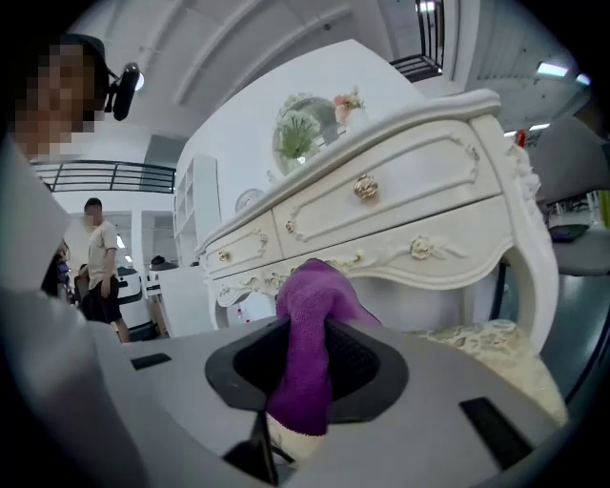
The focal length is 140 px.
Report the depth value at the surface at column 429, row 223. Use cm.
14.6
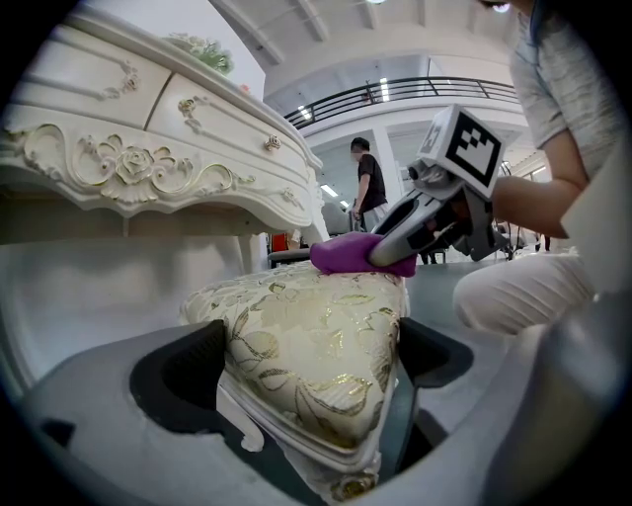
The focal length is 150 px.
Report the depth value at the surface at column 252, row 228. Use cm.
57.0
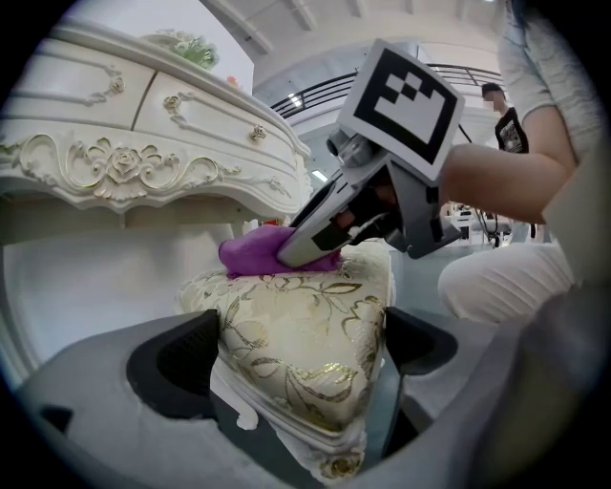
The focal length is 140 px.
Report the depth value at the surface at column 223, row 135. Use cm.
18.8
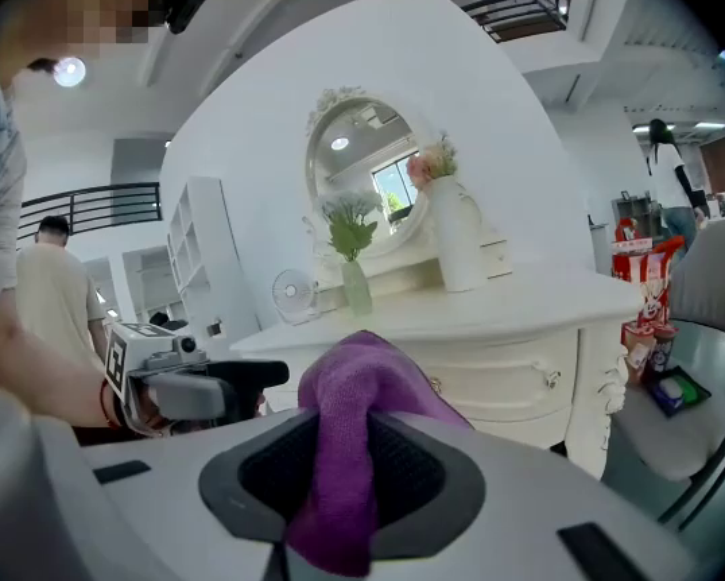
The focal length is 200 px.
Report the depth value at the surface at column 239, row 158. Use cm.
105.4
